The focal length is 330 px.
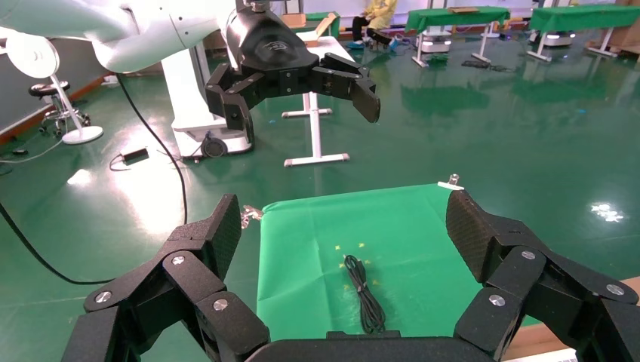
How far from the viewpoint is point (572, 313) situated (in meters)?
0.090

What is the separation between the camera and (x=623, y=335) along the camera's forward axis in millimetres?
75
